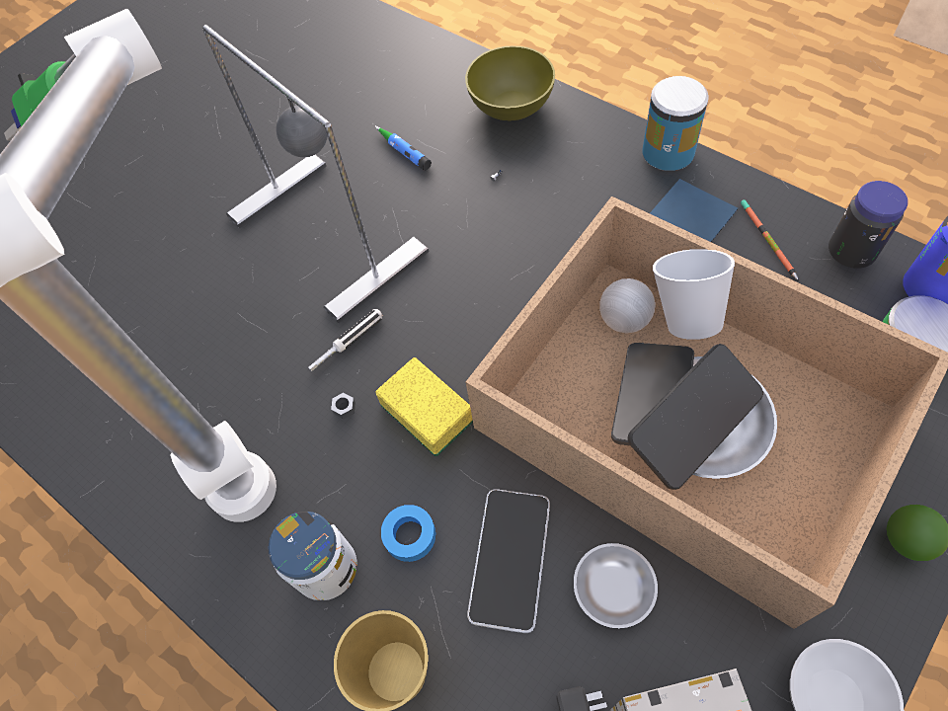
depth of the cup at (696, 297): 804 mm.
measured depth of pixel (639, 585): 791 mm.
the phone at (695, 417) range from camera: 780 mm.
